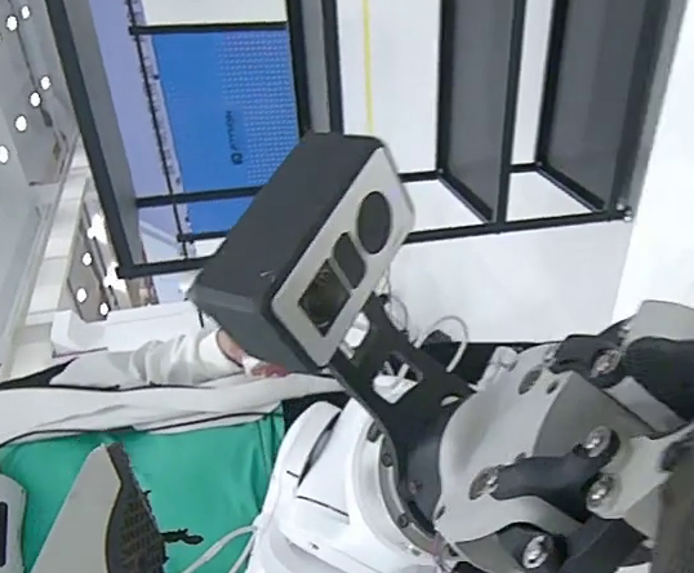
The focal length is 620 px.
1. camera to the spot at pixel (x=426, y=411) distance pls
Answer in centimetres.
23.1 cm
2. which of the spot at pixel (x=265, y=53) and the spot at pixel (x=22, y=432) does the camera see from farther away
the spot at pixel (x=265, y=53)
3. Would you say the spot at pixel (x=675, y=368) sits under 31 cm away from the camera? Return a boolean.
true
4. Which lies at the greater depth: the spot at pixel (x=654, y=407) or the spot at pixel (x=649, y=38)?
the spot at pixel (x=649, y=38)
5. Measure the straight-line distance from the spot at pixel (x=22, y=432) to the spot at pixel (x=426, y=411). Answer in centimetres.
71.5 cm
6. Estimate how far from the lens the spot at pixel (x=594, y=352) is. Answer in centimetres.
17.9 cm
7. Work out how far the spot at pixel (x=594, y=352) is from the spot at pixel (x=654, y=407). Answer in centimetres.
2.6 cm
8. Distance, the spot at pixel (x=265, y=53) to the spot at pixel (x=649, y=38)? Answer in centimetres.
221.3 cm
